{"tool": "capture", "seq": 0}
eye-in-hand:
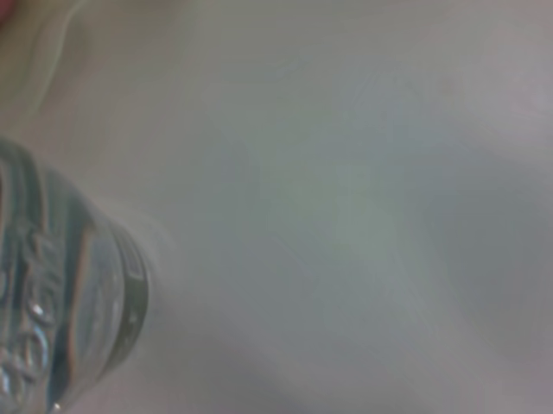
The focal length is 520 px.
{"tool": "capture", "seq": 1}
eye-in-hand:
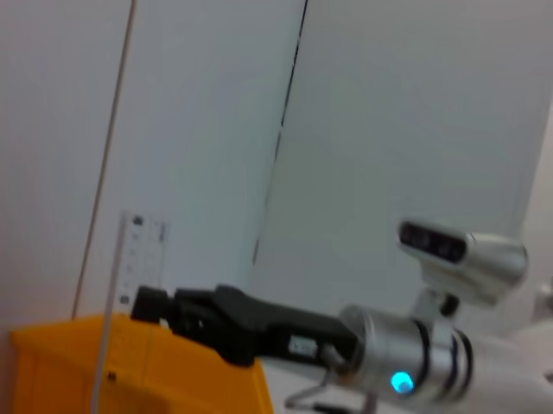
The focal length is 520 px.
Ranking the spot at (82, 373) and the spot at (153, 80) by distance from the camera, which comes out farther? spot at (153, 80)
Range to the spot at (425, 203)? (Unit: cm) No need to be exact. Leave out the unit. 79
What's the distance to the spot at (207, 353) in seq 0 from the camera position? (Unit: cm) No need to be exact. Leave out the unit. 19
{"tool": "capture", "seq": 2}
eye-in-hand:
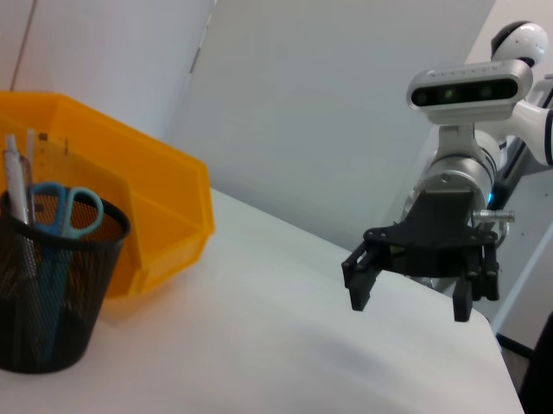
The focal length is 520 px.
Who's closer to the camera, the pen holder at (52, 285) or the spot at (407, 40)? pen holder at (52, 285)
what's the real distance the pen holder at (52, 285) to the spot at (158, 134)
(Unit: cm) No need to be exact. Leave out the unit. 57
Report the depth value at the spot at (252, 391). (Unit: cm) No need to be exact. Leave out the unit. 42
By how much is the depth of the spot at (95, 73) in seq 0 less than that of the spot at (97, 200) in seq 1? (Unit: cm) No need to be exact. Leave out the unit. 32
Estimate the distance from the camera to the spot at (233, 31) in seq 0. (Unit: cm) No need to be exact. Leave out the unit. 21
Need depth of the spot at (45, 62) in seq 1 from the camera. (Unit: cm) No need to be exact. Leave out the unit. 44
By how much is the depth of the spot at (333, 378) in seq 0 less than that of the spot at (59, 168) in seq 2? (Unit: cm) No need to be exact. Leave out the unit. 21
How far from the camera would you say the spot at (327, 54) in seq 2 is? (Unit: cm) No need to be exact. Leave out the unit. 82
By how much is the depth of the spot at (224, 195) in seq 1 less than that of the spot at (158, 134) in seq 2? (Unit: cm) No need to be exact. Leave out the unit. 12
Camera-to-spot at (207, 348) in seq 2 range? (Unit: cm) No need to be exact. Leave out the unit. 45
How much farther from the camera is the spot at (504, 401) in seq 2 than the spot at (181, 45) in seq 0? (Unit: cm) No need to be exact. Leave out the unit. 36
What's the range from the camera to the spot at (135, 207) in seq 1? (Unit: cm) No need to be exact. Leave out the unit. 58
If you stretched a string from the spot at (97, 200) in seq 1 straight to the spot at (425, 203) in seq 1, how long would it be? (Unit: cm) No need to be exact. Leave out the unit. 48
